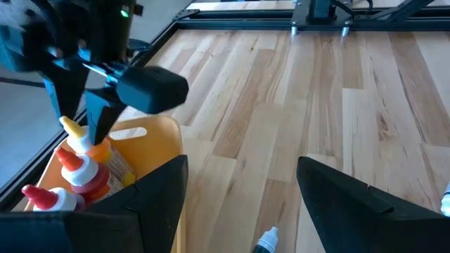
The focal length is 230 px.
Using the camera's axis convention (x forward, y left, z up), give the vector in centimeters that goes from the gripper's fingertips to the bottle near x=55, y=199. (7.9, 15.3, -4.0)
